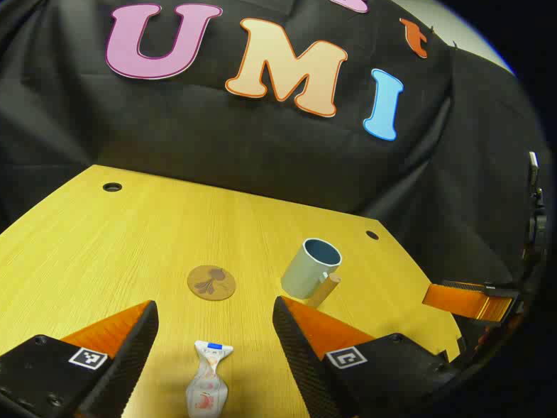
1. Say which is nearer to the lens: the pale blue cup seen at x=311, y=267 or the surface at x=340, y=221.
The pale blue cup seen at x=311, y=267
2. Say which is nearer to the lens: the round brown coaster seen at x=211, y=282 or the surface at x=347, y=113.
The round brown coaster seen at x=211, y=282
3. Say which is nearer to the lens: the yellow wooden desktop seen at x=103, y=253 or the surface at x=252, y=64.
The yellow wooden desktop seen at x=103, y=253
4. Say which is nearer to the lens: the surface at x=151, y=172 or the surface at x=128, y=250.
The surface at x=128, y=250
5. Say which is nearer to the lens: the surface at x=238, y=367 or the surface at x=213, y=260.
The surface at x=238, y=367
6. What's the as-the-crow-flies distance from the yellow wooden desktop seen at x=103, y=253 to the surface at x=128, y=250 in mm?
~47mm
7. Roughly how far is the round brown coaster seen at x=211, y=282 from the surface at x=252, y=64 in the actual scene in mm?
~597mm
